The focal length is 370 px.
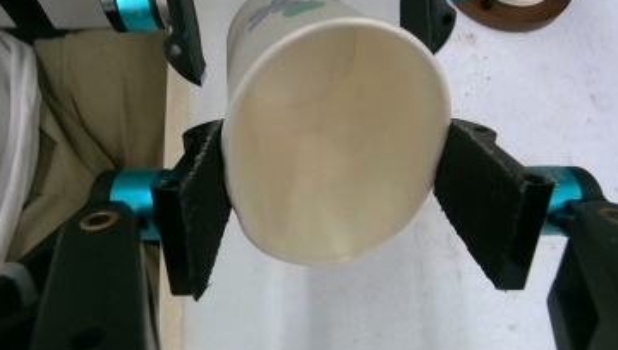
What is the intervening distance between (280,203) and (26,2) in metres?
0.552

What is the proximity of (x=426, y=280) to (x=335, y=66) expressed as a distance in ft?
0.487

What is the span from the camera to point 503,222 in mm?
79

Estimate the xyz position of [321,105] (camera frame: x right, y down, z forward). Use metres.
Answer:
(0.005, -0.029, 0.157)

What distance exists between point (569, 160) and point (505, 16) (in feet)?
0.383

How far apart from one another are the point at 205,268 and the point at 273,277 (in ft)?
0.469

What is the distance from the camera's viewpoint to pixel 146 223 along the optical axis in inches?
3.08

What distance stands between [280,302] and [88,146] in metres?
0.225

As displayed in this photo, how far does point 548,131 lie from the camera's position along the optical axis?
0.871 ft

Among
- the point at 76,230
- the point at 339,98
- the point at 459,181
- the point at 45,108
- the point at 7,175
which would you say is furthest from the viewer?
the point at 45,108

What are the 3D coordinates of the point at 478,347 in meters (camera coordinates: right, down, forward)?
(0.099, 0.101, 0.220)

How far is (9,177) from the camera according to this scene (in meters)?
0.272

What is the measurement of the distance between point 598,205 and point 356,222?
63mm

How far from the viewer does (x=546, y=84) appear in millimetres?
277

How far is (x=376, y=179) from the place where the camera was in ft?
0.408

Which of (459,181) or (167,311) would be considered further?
(167,311)

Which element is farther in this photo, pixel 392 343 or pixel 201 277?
pixel 392 343

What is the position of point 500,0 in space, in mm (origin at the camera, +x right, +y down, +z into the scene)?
(146, -133, 281)

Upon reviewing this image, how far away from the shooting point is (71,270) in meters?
0.057

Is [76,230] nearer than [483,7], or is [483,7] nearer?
[76,230]

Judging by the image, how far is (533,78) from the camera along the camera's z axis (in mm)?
278

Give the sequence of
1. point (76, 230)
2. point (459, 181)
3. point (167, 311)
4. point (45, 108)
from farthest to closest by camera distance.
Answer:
1. point (45, 108)
2. point (167, 311)
3. point (459, 181)
4. point (76, 230)

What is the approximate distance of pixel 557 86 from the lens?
0.277 metres
